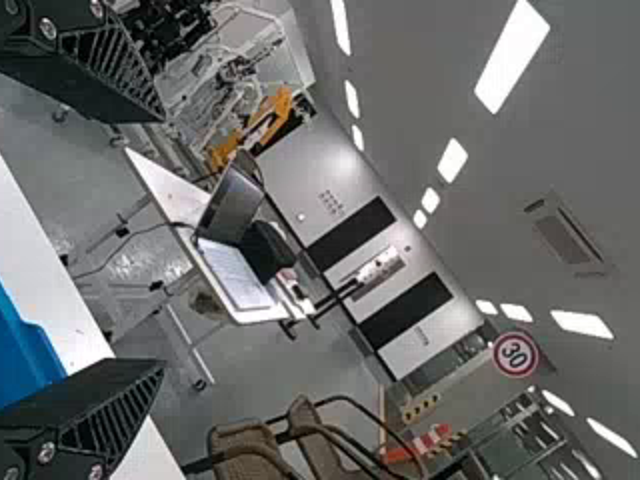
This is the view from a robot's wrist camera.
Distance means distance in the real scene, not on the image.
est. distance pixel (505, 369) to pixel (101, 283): 14.1 ft
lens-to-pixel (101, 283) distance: 4.3 ft
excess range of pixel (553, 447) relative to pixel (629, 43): 24.3 ft
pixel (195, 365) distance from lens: 7.8 ft
